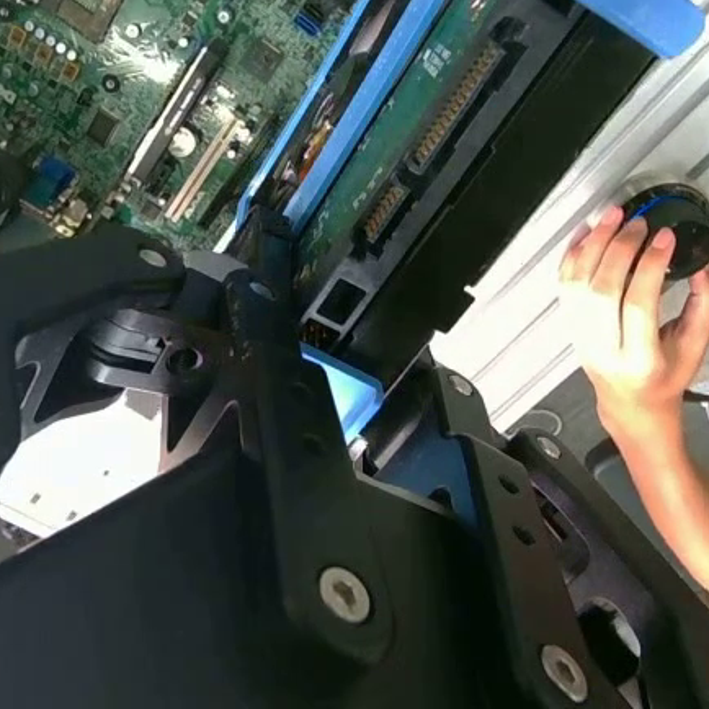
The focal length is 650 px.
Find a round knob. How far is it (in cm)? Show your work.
Pixel: (673, 206)
Edges: (650, 188), (704, 264)
Apparent size = sqrt((704 - 650)**2 + (264 - 188)**2) = 93 px
Real size ~ 6.0 cm
Distance = focal length * real size / apparent size = 650 * 6.0 / 93 = 41.9 cm
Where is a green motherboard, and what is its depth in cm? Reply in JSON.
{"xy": [144, 84], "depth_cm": 41.4}
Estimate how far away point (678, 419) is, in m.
0.499
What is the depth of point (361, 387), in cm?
12.6
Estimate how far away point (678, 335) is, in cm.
44.5
